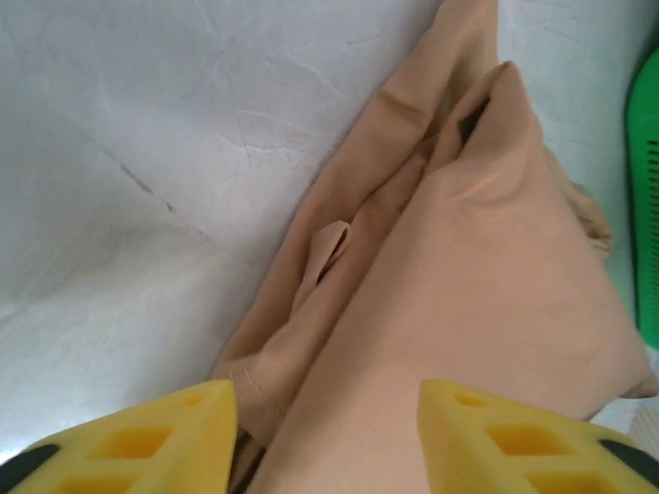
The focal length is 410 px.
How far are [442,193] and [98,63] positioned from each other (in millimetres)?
92

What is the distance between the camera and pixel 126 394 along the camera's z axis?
118mm

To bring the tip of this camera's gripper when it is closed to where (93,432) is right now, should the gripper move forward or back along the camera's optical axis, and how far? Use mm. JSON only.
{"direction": "back", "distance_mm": 26}

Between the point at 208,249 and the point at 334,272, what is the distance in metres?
0.04

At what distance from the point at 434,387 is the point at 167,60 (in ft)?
0.33

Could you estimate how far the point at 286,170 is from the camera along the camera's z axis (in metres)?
0.13

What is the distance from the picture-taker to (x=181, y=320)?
12.2cm

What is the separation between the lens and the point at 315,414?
0.356ft

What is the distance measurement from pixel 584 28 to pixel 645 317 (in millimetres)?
253

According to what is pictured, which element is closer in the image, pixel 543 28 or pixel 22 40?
pixel 22 40

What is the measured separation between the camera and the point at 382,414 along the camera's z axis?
11.5 centimetres

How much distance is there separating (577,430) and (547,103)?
181mm

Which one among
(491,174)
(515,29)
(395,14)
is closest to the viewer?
(491,174)

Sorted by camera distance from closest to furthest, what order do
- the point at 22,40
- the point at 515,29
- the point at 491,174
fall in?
the point at 22,40 < the point at 491,174 < the point at 515,29

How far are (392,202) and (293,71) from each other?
5.3 cm

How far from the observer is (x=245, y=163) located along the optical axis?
11.9 centimetres

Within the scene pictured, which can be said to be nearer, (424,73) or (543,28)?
(424,73)

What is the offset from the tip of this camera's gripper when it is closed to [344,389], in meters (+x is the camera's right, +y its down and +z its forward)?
(0.005, 0.003, 0.017)

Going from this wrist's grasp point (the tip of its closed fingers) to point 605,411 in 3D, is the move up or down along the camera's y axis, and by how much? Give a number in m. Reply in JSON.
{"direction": "down", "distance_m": 0.133}

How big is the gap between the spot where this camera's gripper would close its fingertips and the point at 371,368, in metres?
0.02

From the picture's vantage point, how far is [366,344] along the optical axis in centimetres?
11.1

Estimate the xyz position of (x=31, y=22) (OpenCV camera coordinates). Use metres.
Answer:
(-0.061, -0.047, 0.084)

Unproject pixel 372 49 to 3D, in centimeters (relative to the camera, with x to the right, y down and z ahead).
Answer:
(1.6, -6.6, 13.3)

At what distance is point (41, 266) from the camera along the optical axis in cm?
9.7

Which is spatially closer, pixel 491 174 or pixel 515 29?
pixel 491 174

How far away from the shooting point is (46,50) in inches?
3.41

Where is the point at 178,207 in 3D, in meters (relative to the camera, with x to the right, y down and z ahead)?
(-0.040, -0.011, 0.112)
